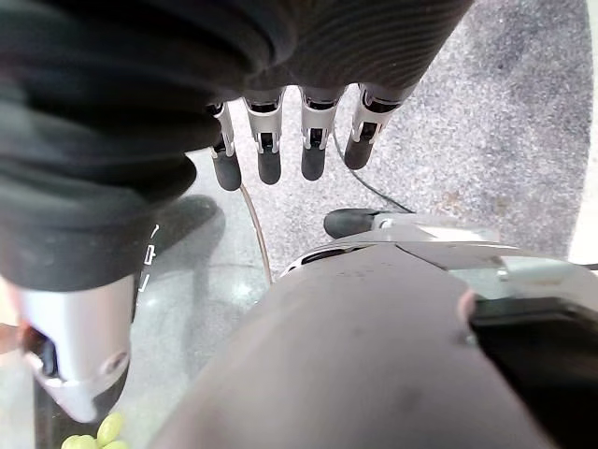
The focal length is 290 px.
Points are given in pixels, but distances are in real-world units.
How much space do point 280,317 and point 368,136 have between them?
0.319 feet

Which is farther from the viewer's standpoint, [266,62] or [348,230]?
[348,230]

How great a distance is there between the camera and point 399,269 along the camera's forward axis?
0.128 metres

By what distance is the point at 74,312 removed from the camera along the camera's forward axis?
0.049 m

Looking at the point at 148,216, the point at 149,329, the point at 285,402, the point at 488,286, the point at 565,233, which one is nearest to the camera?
the point at 148,216

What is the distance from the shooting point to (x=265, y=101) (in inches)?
4.69

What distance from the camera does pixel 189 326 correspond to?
0.704 metres

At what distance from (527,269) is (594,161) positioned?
0.667 meters

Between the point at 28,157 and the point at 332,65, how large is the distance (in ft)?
0.230

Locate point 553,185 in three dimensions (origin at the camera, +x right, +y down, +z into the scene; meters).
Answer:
(0.510, -0.100, 0.557)

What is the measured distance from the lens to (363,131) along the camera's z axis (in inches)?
5.36

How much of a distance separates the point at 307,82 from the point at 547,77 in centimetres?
73.6

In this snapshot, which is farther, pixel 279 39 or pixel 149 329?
pixel 149 329

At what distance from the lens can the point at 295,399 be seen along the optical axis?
0.076 m

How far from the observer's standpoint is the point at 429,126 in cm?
60.7

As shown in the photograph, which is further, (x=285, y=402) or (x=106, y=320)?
(x=285, y=402)

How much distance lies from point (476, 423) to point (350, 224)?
545 millimetres

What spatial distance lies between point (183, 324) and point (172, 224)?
0.787 ft

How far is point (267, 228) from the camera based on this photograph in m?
0.670

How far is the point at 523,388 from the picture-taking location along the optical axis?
2.62 inches

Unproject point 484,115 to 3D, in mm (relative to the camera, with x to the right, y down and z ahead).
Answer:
(396, -243, 584)

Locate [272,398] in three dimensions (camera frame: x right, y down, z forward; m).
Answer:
(-0.003, 0.042, 0.078)

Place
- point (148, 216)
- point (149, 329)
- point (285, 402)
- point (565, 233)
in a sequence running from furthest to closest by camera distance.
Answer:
point (149, 329) > point (565, 233) > point (285, 402) > point (148, 216)
